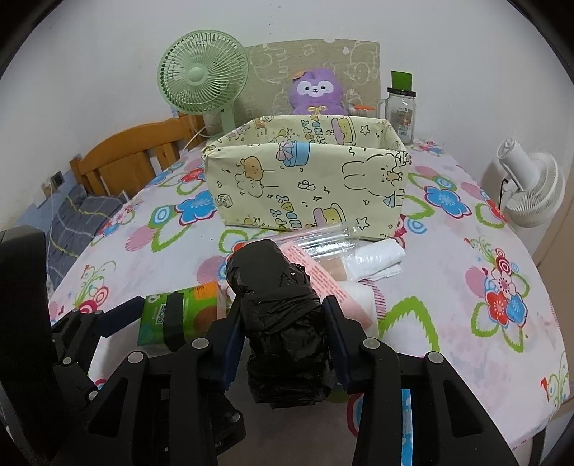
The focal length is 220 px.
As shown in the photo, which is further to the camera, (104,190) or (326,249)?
(104,190)

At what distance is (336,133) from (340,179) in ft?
0.476

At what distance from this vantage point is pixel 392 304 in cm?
16.1

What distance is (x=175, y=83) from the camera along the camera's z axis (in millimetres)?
345

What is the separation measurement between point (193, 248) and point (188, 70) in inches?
15.37

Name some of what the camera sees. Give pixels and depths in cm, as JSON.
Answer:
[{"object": "yellow cartoon-print fabric box", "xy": [305, 186], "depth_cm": 18.9}, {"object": "cellophane bag", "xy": [319, 240], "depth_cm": 19.0}, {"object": "pink pack", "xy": [323, 280], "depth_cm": 14.6}, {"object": "flowered tabletop", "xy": [466, 272], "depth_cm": 16.7}]

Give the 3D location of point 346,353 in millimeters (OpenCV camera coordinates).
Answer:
(23, 40, 72)

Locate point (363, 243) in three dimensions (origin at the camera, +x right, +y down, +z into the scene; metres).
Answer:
(0.080, -0.002, 0.214)

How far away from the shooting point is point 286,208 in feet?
0.693

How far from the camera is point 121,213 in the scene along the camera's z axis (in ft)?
1.100

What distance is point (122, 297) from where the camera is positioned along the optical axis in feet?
0.634

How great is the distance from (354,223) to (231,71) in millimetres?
410

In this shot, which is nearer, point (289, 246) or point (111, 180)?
point (289, 246)

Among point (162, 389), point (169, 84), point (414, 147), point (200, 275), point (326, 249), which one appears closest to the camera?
point (162, 389)

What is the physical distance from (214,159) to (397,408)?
219 mm

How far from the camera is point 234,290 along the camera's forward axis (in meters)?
0.123

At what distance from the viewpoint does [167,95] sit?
1.225 feet

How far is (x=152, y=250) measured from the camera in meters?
0.247
